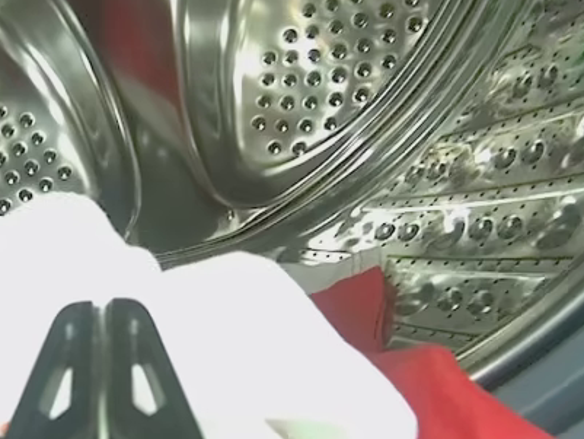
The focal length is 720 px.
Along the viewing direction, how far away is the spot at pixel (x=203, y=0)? 36.7cm
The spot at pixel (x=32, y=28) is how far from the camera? 36.5cm
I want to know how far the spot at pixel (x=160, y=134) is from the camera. 40.0cm
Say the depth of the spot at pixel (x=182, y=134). 40.0cm
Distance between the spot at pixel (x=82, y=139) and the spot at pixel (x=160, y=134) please 4.6cm
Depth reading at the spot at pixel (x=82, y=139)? 39.6cm
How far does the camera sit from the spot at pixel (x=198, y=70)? 38.3cm
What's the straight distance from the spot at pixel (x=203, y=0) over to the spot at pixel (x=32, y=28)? 9.5cm
